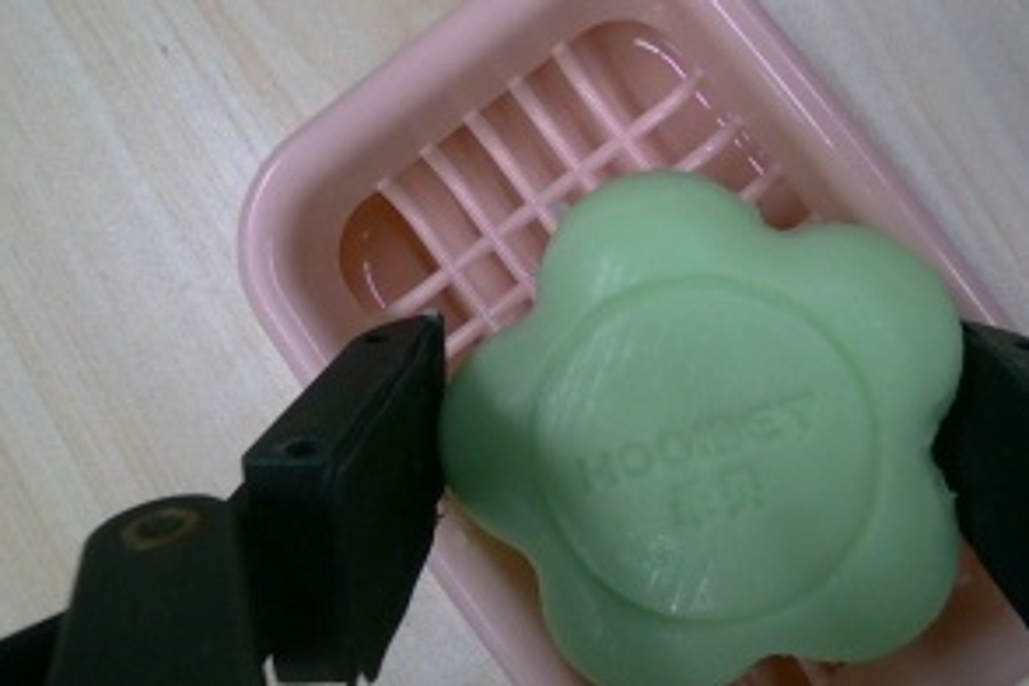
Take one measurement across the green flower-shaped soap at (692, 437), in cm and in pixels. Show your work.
Actual size: about 5.4 cm
Endpoints: (442, 433), (928, 442)
Size in the image = sqrt((928 - 442)^2 + (442 - 433)^2) = 486 px
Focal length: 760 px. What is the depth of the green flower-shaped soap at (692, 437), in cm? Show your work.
Depth = focal length * actual size / size in the image = 760 * 5.4 / 486 = 8.4 cm
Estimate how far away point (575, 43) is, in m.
0.118
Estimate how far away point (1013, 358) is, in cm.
8.2
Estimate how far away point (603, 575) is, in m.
0.085
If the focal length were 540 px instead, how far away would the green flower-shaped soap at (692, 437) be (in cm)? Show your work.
Depth = focal length * actual size / size in the image = 540 * 5.4 / 486 = 6.0 cm
